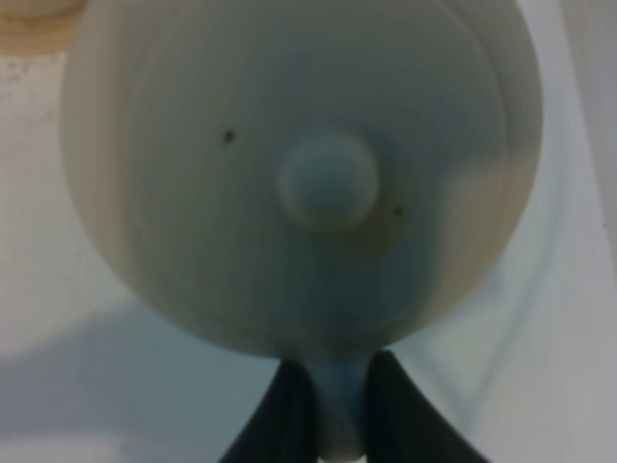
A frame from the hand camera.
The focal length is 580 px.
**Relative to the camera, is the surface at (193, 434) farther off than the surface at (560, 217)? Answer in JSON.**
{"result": false}

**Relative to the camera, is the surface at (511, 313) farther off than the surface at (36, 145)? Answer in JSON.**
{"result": true}

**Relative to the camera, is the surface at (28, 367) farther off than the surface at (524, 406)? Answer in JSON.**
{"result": false}

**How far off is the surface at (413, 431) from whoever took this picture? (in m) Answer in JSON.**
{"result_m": 0.086}

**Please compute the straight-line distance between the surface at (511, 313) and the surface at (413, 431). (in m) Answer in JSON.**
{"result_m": 0.190}

